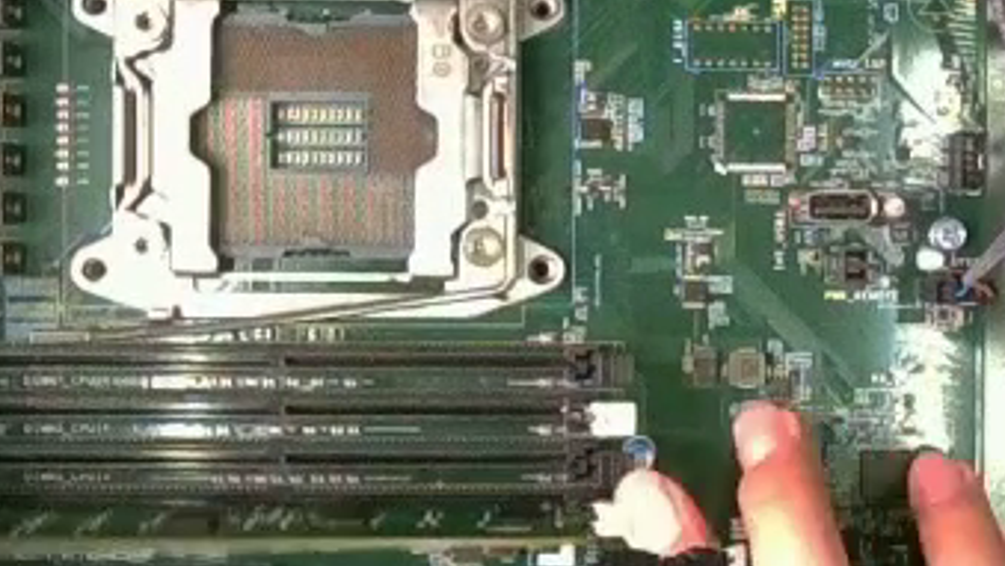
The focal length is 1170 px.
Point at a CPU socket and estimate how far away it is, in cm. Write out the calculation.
Position in the image: (318, 105)
Endpoints: (114, 137), (517, 137)
Size in the image = 517 − 114 = 403 px
Actual size ≈ 8.4 cm
Depth = focal length × actual size ÷ size in the image = 1170 × 8.4 ÷ 403 = 24.4 cm
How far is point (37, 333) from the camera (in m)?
0.24
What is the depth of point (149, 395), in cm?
24.5
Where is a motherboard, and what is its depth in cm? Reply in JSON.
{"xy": [232, 294], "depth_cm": 24.6}
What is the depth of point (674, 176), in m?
0.25
